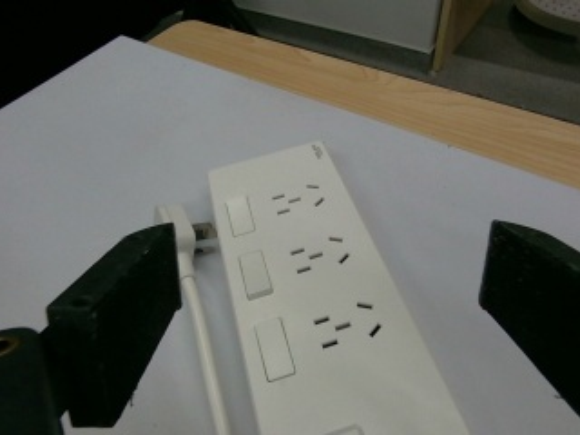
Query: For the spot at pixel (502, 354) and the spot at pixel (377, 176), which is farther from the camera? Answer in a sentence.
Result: The spot at pixel (377, 176) is more distant.
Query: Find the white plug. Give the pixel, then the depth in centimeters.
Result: (185, 227), 23.7 cm
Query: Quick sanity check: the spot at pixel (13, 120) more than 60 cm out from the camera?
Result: No.
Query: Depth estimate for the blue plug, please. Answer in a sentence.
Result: The camera can't see the blue plug from here.
